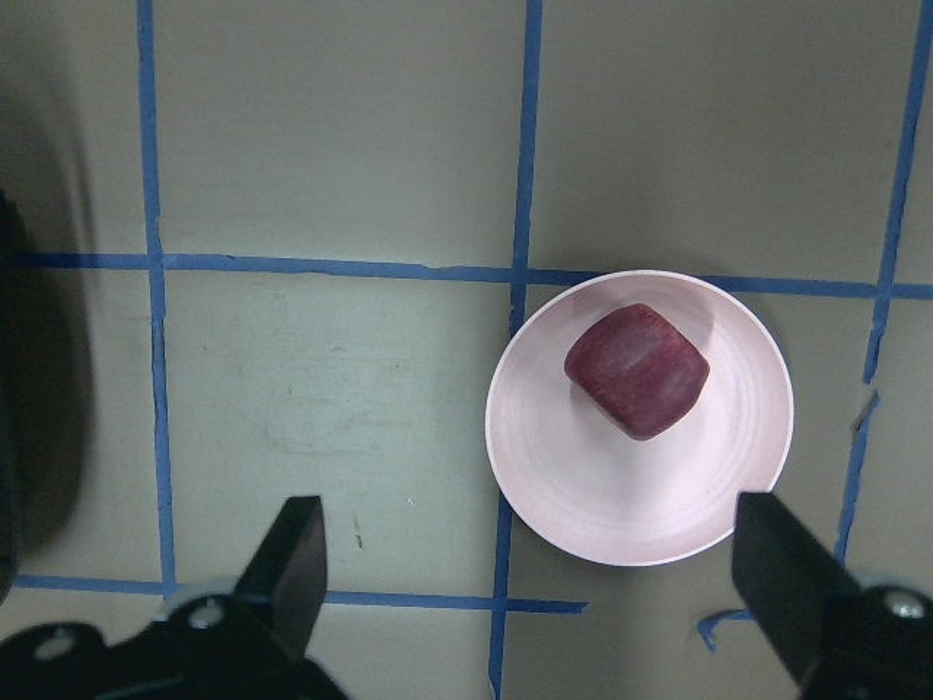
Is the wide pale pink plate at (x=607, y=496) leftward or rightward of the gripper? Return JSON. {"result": "right"}
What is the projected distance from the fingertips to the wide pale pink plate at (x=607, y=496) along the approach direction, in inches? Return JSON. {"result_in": 11.7}
